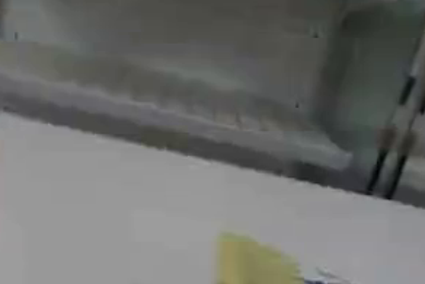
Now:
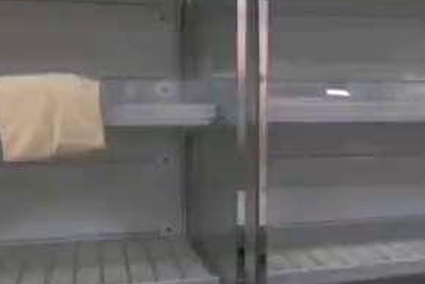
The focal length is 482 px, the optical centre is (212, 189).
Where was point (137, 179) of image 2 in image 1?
[283, 46]
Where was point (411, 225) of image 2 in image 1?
out of view
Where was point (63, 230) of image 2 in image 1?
[199, 75]
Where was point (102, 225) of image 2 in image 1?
[236, 81]
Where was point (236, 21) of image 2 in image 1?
out of view
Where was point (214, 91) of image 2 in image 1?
out of view
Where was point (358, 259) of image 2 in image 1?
out of view
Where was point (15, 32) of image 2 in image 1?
out of view
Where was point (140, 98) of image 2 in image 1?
out of view
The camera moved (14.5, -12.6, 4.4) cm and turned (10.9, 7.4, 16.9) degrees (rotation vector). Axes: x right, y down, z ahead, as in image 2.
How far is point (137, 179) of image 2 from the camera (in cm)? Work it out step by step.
In image 1: (283, 46)
Lens distortion: small
Corrected for the turn = (283, 46) rotated by (-10.9, -7.4, -16.9) degrees = (190, 136)
Disparity in x = 190 - 137 = 53 px
Pixels from centre = 190 - 212 = -22 px
Depth = (focal length · move right - pixels from centre · move ahead) / disparity = (482 · 14.5 - (-22) · 4.4) / 53 = (6989 - (-96.8)) / 53 = 7085.8 / 53 = 133.7 cm
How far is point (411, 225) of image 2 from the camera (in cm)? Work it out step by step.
In image 1: out of view, so can't triangulate
Depth ≈ 147.4 cm
